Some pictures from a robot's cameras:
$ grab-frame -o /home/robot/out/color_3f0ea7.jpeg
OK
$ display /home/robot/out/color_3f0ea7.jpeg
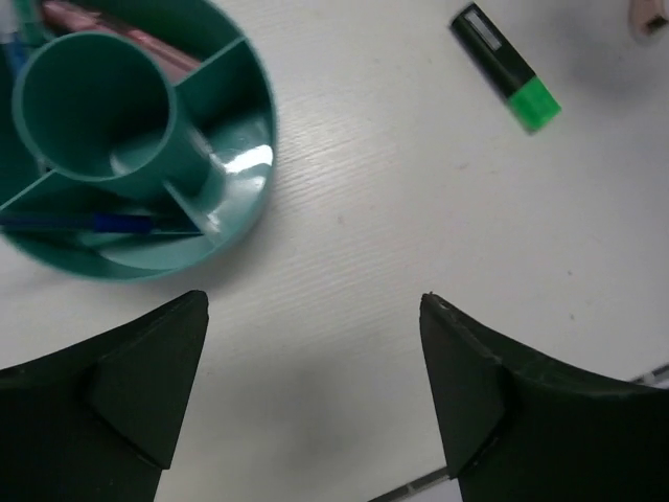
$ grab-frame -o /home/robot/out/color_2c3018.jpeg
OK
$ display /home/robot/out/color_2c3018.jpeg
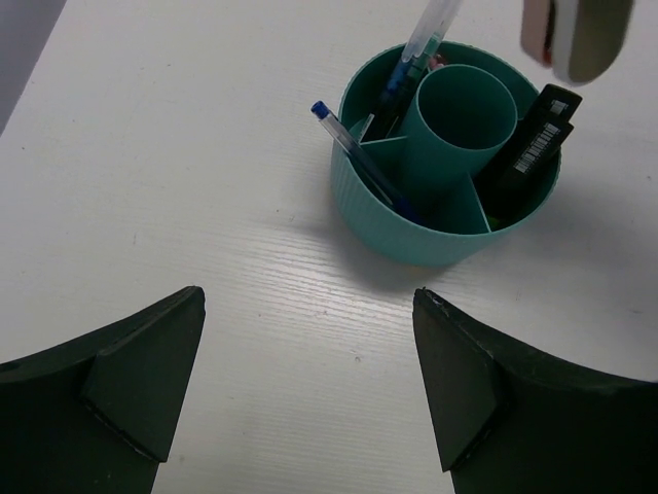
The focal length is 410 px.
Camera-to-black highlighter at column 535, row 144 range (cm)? 25.4 centimetres.
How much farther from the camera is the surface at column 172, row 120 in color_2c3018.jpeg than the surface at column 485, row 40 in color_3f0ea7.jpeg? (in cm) 6.1 centimetres.
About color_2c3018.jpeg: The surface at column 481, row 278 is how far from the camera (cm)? 33.3 centimetres.
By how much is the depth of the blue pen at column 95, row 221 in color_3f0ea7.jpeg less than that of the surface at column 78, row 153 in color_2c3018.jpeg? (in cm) 13.6 centimetres.
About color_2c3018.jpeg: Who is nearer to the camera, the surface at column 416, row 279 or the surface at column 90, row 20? The surface at column 416, row 279.
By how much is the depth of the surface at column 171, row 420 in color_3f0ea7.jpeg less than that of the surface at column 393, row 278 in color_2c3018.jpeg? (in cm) 21.0 centimetres.
